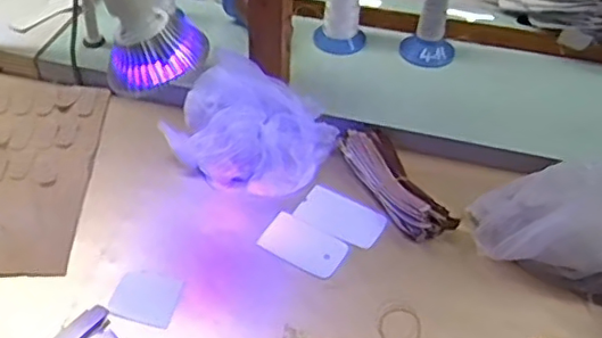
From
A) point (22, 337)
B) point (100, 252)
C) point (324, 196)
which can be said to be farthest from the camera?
point (324, 196)

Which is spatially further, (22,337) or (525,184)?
(525,184)

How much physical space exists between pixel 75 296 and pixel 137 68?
24.0 cm

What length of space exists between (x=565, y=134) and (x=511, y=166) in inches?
4.84

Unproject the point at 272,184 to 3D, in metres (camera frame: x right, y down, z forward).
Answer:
(-0.032, 0.017, 0.728)

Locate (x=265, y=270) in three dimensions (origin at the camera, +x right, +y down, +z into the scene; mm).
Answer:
(-36, 98, 657)

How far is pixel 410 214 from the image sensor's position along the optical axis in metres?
0.673

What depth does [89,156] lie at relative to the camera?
0.749 meters

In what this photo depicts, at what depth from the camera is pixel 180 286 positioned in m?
0.633

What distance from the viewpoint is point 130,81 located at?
52.6 cm

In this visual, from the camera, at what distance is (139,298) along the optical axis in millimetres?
627

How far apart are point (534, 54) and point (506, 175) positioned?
20.0cm

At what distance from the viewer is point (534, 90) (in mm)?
841

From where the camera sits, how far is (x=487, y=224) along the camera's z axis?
0.671 metres

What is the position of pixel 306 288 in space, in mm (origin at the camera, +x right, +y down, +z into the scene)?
(4, 113, 645)

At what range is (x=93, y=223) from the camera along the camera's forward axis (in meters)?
0.686

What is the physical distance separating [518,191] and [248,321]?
0.951 feet

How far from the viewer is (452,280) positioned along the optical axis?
650 mm

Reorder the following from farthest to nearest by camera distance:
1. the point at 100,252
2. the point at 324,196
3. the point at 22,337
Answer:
the point at 324,196, the point at 100,252, the point at 22,337

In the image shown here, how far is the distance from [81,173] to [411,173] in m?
0.372

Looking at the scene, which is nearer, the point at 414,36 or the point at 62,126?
the point at 62,126

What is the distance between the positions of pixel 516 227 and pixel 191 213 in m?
0.319

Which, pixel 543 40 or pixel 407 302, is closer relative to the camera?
pixel 407 302
